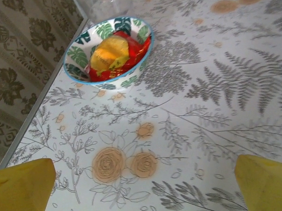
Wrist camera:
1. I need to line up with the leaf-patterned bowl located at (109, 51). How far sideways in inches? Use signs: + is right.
-1.7
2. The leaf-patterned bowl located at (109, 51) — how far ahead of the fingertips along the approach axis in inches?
7.0
